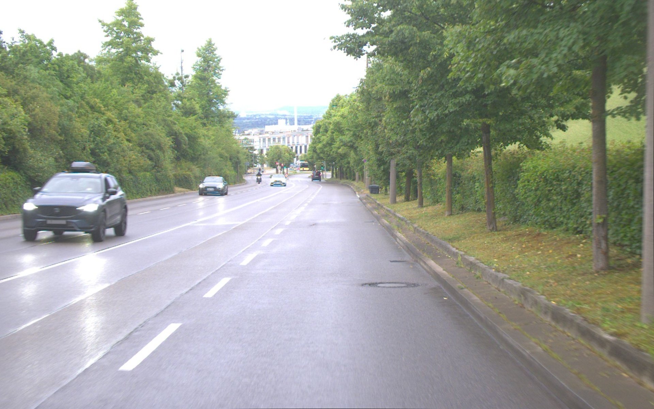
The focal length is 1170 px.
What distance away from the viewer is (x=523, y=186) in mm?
23565

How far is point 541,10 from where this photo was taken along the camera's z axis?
543 inches

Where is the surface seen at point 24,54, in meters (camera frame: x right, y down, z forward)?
(-15.72, -7.57, 61.15)

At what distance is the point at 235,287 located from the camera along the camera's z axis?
56.2 feet

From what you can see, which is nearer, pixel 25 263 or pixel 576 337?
pixel 576 337

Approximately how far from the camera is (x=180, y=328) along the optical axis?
1212 centimetres

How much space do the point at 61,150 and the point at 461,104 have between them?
108 feet

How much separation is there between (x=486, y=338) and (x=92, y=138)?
143 feet

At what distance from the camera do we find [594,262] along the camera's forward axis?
1504 cm

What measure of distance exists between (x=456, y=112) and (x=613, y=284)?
912 centimetres

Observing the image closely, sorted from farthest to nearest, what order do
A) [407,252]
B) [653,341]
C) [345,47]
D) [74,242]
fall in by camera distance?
[74,242], [407,252], [345,47], [653,341]

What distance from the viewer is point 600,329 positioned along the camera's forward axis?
9639 mm

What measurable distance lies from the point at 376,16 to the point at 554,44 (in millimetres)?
11026

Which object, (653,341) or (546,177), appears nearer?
(653,341)

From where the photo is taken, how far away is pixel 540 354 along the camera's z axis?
9717mm

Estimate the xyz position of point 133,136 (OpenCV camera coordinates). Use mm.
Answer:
(-11037, -3633, 67308)

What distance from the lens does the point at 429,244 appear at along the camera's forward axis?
83.6 feet

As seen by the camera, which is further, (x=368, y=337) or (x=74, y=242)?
(x=74, y=242)

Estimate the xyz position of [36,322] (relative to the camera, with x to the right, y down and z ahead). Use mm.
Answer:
(-3126, 1318, 12660)

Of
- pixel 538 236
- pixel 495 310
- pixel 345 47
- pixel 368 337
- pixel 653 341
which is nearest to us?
pixel 653 341

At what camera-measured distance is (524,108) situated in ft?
80.0

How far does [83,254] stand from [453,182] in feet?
61.0

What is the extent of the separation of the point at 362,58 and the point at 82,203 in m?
8.73
